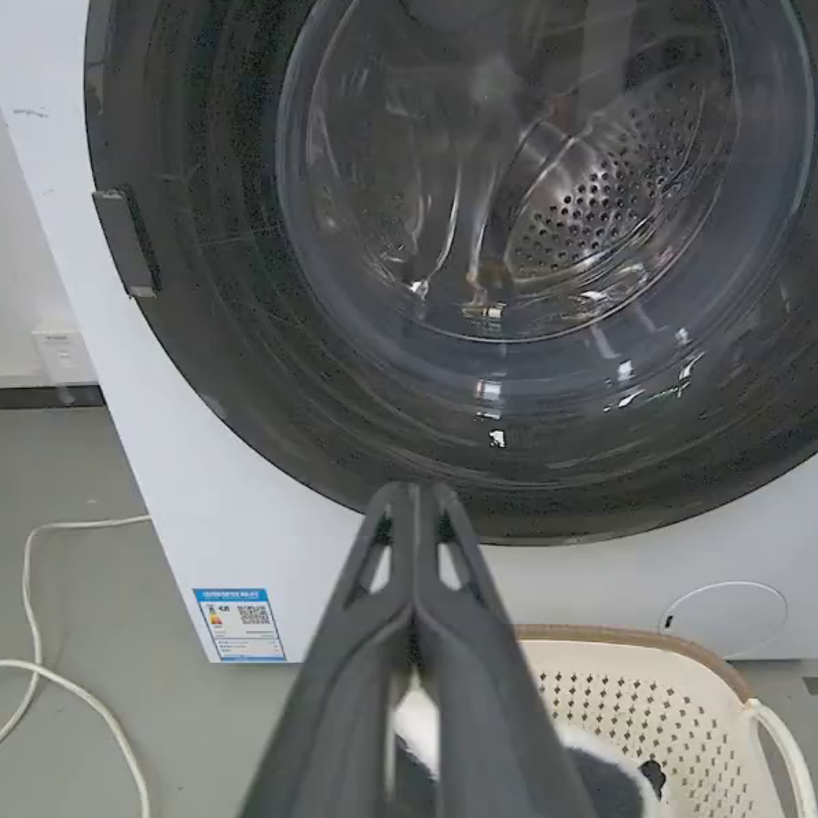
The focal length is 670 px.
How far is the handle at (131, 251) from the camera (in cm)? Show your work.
True size: about 6.0 cm
Endpoints: (109, 190), (148, 297)
Apparent size = sqrt((148 - 109)^2 + (297 - 190)^2) = 114 px
Depth = focal length * true size / apparent size = 670 * 6.0 / 114 = 35.3 cm
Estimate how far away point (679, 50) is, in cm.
36.9
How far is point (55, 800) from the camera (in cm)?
60.3
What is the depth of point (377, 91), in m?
0.385
